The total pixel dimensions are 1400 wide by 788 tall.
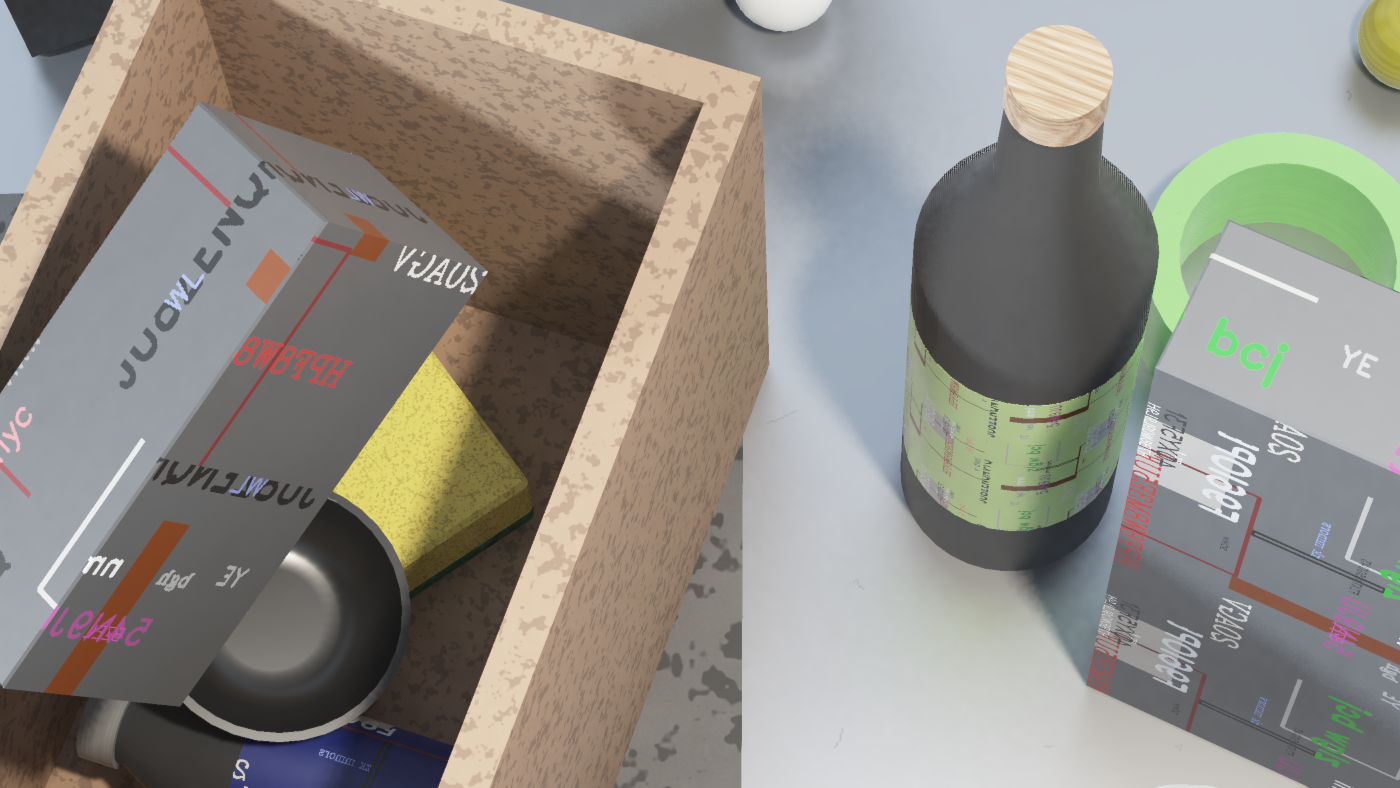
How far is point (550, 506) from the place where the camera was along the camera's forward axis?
3.457ft

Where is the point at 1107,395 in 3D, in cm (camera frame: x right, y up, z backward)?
(13.0, 0.0, -115.3)

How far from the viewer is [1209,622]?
3.777 feet

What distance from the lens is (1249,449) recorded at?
3.351 feet

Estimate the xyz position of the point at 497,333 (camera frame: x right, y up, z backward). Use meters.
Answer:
(-0.074, 0.022, -1.314)

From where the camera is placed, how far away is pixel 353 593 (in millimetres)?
1222

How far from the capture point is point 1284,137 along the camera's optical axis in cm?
128.7

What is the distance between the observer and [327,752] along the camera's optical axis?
3.923 ft

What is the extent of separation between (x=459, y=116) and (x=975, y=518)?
22.6 centimetres

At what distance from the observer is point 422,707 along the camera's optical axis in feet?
4.130

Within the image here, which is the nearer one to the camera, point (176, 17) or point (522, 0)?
point (176, 17)

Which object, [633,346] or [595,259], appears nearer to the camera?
[633,346]

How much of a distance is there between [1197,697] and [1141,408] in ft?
0.420

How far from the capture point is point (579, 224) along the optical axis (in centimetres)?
121.9

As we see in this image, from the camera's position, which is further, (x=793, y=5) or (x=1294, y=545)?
(x=793, y=5)

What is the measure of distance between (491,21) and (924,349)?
0.565ft

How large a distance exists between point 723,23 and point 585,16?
0.052m
